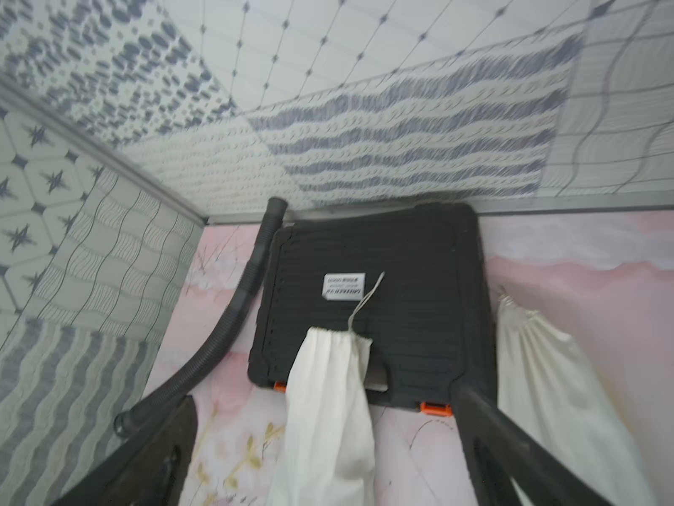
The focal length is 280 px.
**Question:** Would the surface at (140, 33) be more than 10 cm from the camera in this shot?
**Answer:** yes

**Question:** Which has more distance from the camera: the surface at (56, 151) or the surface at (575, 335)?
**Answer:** the surface at (56, 151)

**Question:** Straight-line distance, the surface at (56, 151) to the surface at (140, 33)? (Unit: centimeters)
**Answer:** 36.5 cm

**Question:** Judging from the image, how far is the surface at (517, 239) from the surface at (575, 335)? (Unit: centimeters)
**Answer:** 14.1 cm

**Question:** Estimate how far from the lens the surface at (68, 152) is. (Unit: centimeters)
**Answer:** 54.5 cm

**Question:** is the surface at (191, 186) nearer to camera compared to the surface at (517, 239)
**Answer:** no

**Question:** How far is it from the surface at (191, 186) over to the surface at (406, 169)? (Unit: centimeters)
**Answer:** 51.9 cm

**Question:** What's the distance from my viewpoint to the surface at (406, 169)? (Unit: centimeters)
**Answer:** 47.5 cm

